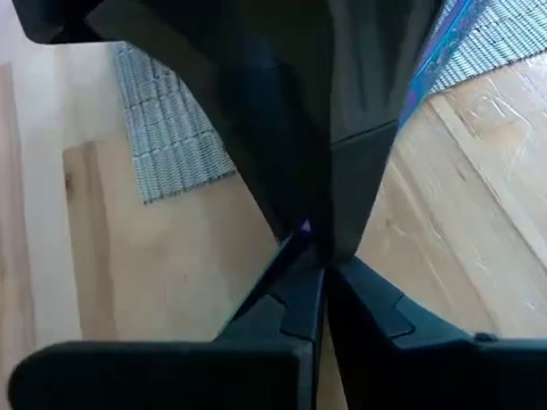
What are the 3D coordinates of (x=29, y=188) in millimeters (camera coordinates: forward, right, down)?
(144, -91, -6)

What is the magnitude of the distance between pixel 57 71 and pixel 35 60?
15 mm

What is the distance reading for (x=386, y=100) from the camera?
0.076 m

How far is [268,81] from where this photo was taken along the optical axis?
0.099 metres

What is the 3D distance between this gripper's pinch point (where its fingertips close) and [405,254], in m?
0.022

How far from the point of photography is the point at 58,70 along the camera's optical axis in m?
0.168

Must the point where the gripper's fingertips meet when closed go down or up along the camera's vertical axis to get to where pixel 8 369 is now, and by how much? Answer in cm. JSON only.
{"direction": "down", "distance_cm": 3.1}

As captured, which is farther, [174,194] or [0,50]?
[0,50]

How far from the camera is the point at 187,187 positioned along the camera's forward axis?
0.131 metres

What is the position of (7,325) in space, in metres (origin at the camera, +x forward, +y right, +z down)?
(0.123, -0.085, 0.039)

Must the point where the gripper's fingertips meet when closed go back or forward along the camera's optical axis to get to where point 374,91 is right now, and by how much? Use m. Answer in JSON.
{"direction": "back", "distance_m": 0.034}

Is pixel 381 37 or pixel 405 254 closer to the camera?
pixel 381 37

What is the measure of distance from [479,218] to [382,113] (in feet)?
0.179

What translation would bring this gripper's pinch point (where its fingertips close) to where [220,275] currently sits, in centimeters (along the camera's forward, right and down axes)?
(0.8, -3.4, 0.3)

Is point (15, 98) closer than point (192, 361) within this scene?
No

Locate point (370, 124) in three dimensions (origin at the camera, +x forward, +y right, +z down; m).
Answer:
(0.081, 0.022, -0.018)

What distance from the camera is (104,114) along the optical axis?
15.2 centimetres

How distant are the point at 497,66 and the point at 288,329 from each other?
0.125m

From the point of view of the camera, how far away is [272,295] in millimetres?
74

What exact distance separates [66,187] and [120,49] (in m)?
0.067

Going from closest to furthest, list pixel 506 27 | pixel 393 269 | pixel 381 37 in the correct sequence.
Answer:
pixel 381 37 < pixel 393 269 < pixel 506 27

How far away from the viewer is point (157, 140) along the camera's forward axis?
14.2 cm

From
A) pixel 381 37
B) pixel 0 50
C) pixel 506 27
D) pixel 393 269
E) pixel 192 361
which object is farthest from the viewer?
pixel 0 50

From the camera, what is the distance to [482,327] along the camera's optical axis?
0.097 metres

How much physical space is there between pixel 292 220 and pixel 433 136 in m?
0.057

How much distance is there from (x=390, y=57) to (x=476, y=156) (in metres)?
0.067

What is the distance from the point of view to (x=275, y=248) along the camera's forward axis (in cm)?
11.6
